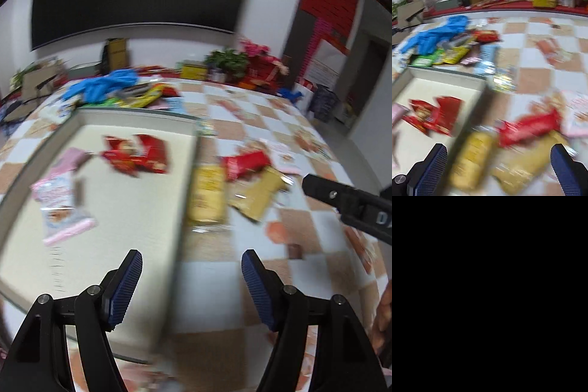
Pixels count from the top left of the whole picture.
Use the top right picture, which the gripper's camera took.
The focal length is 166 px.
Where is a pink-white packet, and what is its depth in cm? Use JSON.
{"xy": [582, 114], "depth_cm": 20.2}
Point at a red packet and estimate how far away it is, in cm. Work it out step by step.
Position in the image: (529, 124)
Edge pixels: (498, 137), (561, 118)
Size in pixels = sqrt((561 - 498)^2 + (137 - 118)^2) = 66 px
Physical size: about 8.8 cm
Distance = focal length * physical size / size in pixels = 166 * 8.8 / 66 = 22.1 cm
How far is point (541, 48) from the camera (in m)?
0.33
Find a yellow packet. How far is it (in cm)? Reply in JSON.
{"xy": [472, 162], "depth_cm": 18.4}
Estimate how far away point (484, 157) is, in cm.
18.5
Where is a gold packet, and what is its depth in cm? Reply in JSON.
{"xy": [529, 165], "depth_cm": 17.6}
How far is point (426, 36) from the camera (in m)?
0.38
